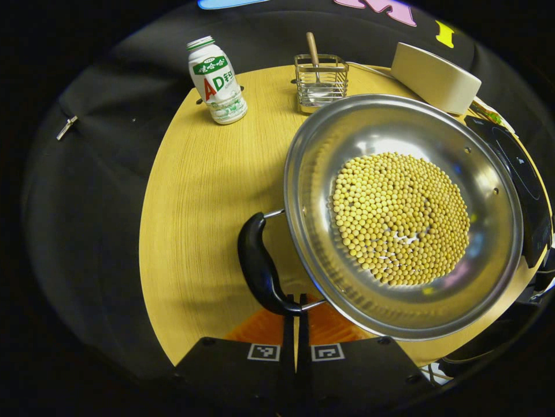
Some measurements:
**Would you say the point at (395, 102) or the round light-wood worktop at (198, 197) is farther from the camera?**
The round light-wood worktop at (198, 197)

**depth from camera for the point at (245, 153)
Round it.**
25 centimetres

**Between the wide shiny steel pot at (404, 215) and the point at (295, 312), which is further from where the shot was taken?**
The wide shiny steel pot at (404, 215)

